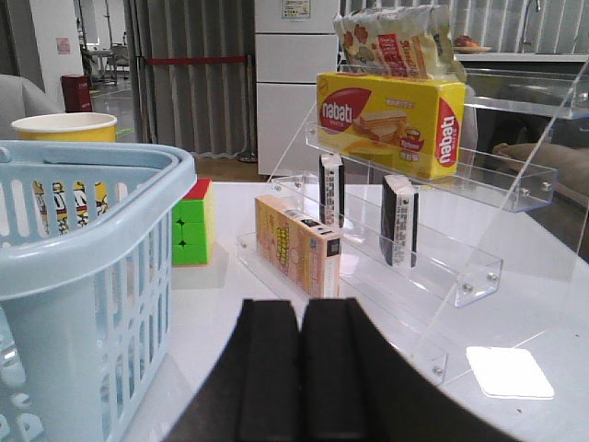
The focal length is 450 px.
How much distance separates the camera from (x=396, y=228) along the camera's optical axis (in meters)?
0.407

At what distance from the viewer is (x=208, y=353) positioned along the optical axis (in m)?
0.424

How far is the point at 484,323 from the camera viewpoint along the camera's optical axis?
47.2 cm

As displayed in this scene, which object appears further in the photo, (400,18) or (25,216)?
(400,18)

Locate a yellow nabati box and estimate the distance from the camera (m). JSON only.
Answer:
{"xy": [391, 119], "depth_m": 0.470}

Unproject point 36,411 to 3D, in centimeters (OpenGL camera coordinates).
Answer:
(-14.0, -11.0, -25.1)

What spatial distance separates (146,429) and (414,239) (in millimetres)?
268

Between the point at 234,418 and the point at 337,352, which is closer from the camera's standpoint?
the point at 234,418

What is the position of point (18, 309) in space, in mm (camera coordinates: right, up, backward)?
(-126, -46, -212)

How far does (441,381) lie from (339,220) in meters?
0.194

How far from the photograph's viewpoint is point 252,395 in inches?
3.14

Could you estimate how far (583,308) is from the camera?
0.499 metres

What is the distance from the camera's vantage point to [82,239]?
214 millimetres

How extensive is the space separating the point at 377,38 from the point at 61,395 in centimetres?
44.4

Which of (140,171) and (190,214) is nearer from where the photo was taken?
(140,171)

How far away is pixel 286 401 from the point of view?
79mm

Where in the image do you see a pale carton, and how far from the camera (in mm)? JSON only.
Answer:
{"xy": [295, 244], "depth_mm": 503}

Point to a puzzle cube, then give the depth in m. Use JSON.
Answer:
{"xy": [190, 221], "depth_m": 0.559}

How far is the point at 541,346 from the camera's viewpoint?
43.7cm

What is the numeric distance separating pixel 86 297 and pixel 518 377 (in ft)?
1.172
